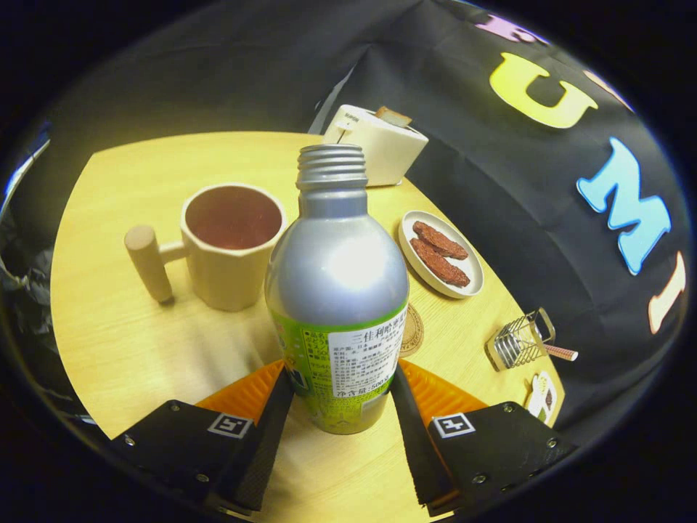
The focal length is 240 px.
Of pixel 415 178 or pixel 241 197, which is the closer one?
pixel 241 197

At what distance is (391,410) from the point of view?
199 mm

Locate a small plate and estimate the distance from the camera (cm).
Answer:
(441, 254), 40.9 cm

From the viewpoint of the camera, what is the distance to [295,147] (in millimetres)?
574

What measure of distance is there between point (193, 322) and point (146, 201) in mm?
268

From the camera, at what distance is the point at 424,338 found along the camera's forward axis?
0.282m

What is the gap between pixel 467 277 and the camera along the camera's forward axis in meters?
0.352

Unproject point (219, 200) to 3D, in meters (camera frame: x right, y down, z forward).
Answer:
(-0.123, -0.069, 0.198)

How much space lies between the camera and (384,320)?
84mm

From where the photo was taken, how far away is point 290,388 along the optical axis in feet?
0.388

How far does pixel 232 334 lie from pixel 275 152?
51.1 centimetres

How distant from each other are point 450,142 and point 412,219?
37.1cm

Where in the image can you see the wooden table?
(119, 327)

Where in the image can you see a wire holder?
(520,340)

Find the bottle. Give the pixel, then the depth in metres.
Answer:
(337,291), 0.076 metres

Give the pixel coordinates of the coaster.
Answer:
(413, 330)

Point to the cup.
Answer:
[231, 247]

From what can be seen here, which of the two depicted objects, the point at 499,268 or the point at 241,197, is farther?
the point at 499,268

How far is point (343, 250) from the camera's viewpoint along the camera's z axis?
8.0cm

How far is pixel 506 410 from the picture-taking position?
61 millimetres

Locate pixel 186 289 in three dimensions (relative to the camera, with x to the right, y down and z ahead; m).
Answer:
(-0.180, 0.034, 0.219)

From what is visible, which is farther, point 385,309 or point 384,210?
point 384,210

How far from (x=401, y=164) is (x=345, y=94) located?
2.189 ft
